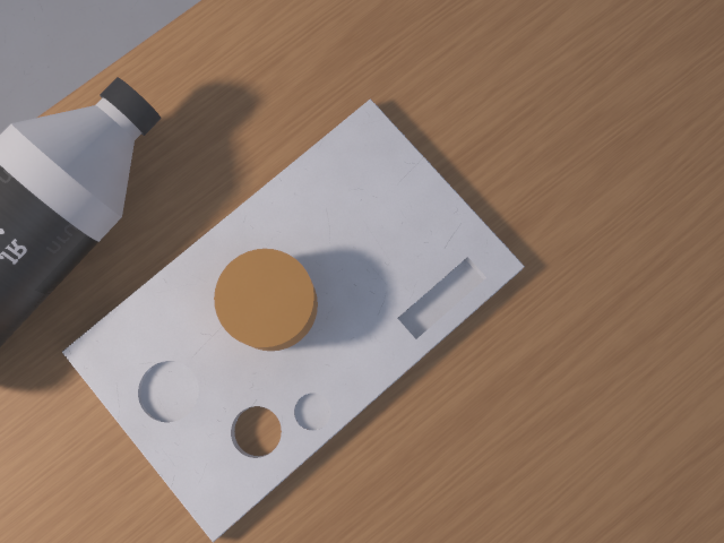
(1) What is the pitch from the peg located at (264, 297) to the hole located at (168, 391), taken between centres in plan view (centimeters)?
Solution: approx. 7.1 cm
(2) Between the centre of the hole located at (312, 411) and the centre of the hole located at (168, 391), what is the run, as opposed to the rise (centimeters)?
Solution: approx. 7.7 cm
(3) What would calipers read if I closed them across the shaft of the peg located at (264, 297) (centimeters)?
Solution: approx. 5.0 cm
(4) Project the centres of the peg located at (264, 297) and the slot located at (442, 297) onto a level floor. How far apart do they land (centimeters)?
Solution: approx. 9.2 cm
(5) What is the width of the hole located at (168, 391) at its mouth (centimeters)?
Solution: approx. 3.2 cm
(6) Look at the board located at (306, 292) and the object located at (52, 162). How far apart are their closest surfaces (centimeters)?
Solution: approx. 2.5 cm
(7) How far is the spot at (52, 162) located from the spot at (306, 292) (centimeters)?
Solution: approx. 13.5 cm
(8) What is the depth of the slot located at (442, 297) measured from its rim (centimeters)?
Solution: approx. 0.8 cm
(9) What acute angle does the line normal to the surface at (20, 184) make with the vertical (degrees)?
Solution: approx. 9°
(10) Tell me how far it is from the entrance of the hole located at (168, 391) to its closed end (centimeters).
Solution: approx. 0.5 cm
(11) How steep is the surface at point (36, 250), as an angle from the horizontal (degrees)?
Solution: approx. 52°
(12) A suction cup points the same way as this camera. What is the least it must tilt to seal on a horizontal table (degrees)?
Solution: approx. 10°
